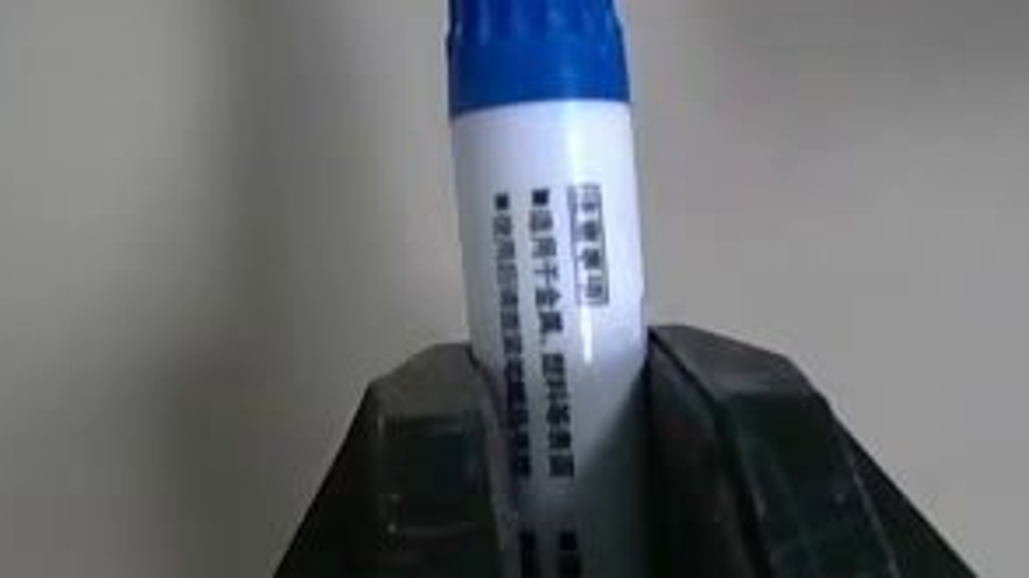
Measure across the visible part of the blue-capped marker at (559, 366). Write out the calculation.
Actual size ≈ 1.1 cm
Opposite edges: (487, 373), (644, 359)
Apparent size = √((644 - 487)² + (373 - 359)²) = 158 px
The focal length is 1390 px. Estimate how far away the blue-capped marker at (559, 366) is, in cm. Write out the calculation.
Depth = focal length × actual size / apparent size = 1390 × 1.1 / 158 = 9.7 cm
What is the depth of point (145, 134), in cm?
12.8
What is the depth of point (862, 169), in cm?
12.7
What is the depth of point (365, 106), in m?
0.13
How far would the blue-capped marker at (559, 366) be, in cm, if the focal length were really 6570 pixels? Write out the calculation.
Depth = focal length × actual size / apparent size = 6570 × 1.1 / 158 = 45.7 cm
